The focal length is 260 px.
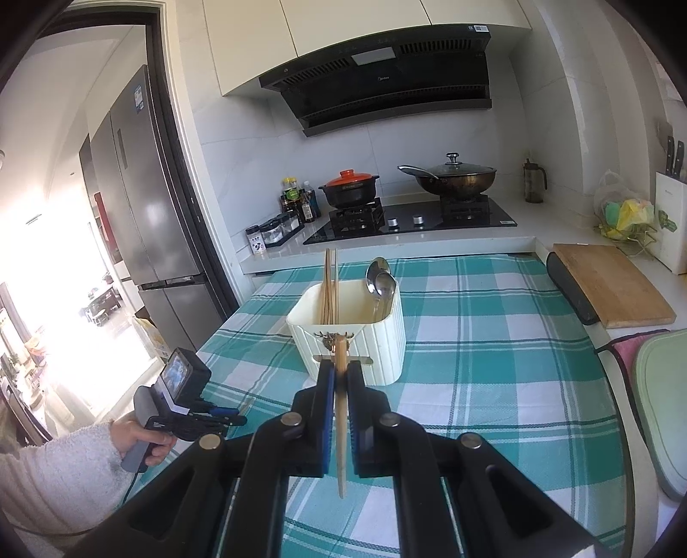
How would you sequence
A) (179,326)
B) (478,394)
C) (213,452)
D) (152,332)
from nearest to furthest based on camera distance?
(213,452) < (478,394) < (179,326) < (152,332)

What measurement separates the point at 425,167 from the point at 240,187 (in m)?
0.843

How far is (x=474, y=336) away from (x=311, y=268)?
580 millimetres

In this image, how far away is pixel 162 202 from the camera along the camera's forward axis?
2.903 feet

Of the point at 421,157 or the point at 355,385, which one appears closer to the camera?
the point at 355,385

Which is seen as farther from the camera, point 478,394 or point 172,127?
point 172,127

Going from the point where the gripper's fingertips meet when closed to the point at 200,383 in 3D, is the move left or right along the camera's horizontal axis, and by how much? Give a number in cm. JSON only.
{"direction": "left", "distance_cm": 17.5}

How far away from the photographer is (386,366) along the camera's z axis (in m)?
0.375

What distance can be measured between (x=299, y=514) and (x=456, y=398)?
0.266 m

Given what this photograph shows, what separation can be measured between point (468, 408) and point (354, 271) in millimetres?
537

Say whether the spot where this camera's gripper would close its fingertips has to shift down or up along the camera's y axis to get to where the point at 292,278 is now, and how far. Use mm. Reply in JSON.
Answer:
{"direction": "up", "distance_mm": 97}

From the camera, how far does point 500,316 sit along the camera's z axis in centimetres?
45.1

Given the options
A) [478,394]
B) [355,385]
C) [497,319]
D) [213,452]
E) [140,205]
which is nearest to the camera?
[213,452]

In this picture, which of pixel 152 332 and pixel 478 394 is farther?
pixel 152 332

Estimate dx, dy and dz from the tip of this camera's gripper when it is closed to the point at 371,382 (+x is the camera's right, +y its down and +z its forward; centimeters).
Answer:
(5.0, 9.8, 27.0)

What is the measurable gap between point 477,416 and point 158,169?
49.47 inches

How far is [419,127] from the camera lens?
99.7 centimetres

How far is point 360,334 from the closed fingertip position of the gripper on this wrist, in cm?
22.3

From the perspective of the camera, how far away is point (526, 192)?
88.2 cm

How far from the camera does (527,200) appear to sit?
0.885m

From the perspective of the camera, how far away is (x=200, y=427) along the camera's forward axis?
0.285 m

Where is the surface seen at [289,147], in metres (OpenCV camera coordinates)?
(-0.263, -0.798, 1.236)

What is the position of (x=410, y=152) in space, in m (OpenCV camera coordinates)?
(0.339, -0.683, 1.078)

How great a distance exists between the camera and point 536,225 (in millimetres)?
646

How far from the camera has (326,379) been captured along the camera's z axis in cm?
10.3

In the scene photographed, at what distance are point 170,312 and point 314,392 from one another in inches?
60.82

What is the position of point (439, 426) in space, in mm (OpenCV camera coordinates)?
(135, 174, 307)
